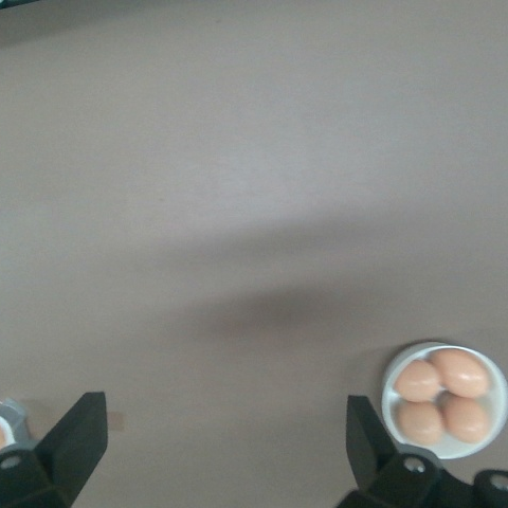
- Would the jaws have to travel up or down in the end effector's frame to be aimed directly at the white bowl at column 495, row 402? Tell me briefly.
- It's down in the gripper's frame.
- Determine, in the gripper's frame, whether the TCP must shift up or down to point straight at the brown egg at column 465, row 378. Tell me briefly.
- Move the gripper down.
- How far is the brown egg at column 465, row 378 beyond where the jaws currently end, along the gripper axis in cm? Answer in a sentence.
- Only counting the approach direction, the brown egg at column 465, row 378 is forward of the fingertip plane by 22.7 centimeters.
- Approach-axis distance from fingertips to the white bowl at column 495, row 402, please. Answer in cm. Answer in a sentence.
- The white bowl at column 495, row 402 lies ahead of the gripper tips, along the gripper axis, by 23.1 centimeters.
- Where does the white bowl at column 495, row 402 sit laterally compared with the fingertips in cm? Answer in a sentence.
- The off-center distance of the white bowl at column 495, row 402 from the gripper centerline is 25.3 centimeters to the right.
